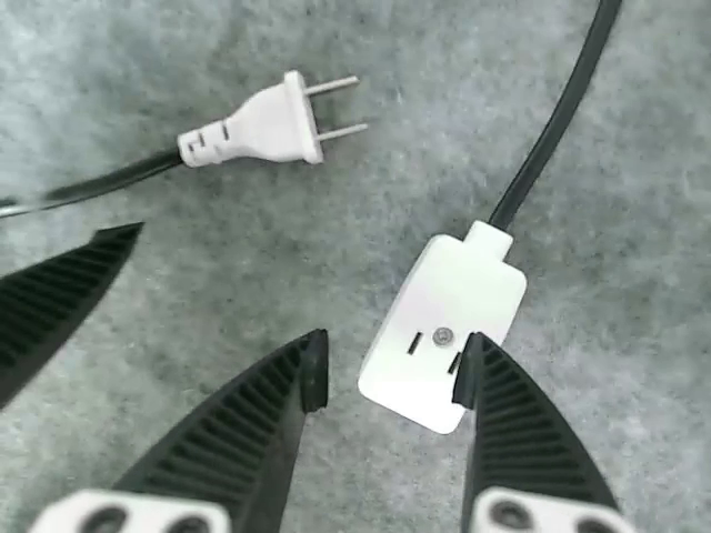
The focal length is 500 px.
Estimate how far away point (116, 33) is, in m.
0.146
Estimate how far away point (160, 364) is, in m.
0.166
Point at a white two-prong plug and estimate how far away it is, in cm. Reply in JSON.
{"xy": [272, 128], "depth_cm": 13.5}
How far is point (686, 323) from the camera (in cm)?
14.6
